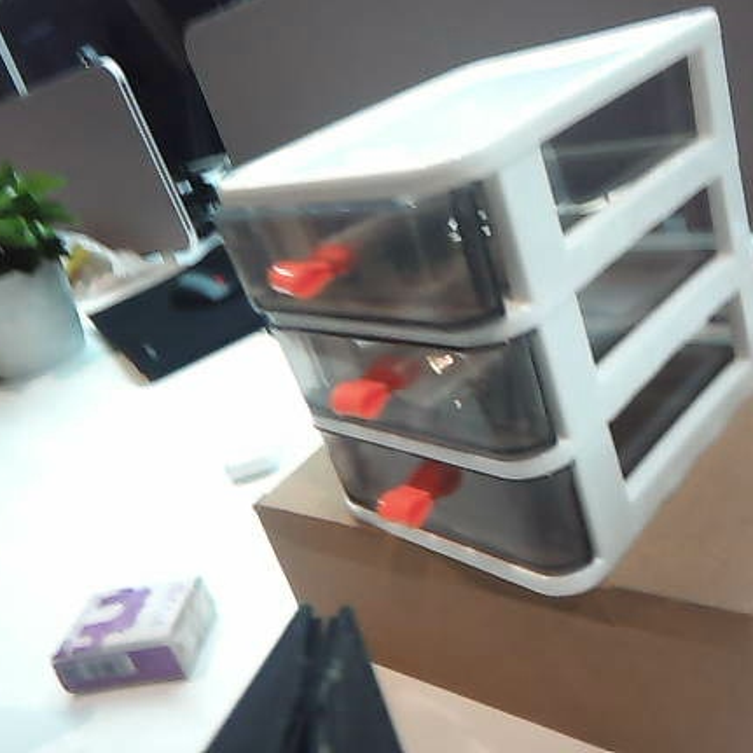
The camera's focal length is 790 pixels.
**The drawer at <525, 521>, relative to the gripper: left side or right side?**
right

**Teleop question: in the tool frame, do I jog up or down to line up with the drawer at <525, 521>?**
down

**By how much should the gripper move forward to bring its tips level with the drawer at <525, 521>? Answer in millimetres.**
142

